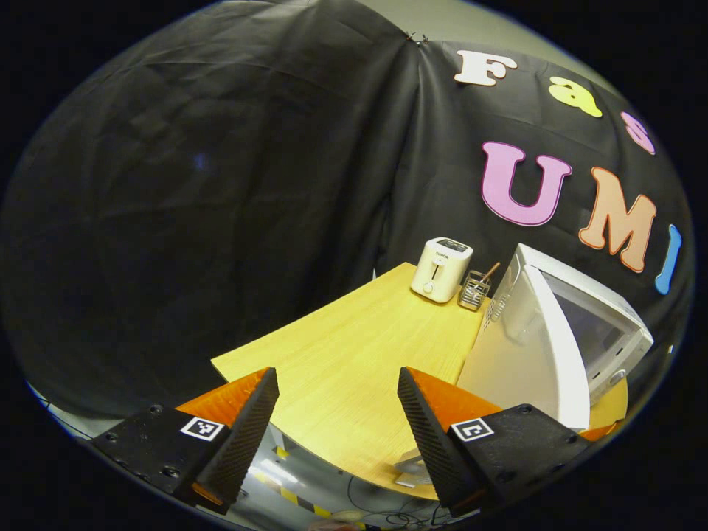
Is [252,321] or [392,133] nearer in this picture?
[252,321]

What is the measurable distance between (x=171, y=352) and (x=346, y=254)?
693 mm

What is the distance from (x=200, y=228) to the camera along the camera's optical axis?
1.293ft

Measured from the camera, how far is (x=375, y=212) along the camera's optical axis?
871mm

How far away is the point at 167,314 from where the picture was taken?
0.39 metres

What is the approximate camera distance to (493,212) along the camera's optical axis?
27.43 inches

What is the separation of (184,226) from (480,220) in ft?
2.85

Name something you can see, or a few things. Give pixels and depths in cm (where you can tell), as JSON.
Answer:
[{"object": "small wire holder", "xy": [474, 290]}, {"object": "white toaster", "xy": [441, 269], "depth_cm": 60.1}, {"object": "wooden table", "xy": [348, 354], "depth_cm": 38.8}]

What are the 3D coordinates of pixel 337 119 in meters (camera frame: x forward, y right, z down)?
(0.528, -0.038, -0.452)

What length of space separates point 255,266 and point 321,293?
1.092 ft

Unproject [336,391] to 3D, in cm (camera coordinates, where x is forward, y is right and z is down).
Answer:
(30.4, -2.3, 21.4)

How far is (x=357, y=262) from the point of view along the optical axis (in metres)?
0.96

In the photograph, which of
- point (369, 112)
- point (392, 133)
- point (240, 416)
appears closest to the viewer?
point (240, 416)

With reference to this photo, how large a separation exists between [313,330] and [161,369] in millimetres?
449

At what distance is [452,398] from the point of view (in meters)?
0.09

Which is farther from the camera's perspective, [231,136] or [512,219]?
[512,219]

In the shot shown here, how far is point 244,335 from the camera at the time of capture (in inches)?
23.35

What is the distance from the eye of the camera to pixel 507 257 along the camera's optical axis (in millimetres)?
697
